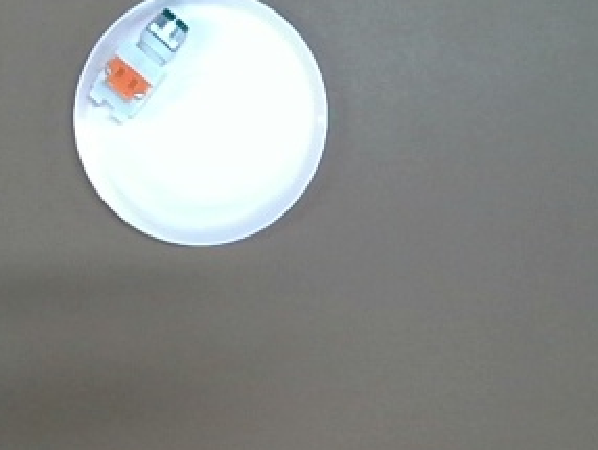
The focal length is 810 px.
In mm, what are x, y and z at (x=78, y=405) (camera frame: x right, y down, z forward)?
(-175, 143, 621)

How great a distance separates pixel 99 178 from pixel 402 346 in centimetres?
26.6

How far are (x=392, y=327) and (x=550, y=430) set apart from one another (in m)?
0.152

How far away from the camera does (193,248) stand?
0.618 metres

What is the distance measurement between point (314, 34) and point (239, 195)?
0.426 ft

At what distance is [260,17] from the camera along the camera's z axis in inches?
23.57

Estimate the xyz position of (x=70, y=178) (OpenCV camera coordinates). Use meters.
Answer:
(-0.174, -0.035, 0.603)

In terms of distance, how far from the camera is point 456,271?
640mm

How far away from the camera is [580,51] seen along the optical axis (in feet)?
2.073

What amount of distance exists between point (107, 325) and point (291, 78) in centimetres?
23.4

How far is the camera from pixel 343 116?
2.032 ft

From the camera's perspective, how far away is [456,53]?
0.623 metres

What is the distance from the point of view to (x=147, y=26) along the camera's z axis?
0.577 m

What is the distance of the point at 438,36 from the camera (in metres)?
0.620

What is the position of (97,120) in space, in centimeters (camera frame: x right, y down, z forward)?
(-15.0, -7.8, 59.2)

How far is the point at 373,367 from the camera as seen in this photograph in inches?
25.25

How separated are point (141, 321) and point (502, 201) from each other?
11.38 inches

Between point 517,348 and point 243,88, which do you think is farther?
point 517,348

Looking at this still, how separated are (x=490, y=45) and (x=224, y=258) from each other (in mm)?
249
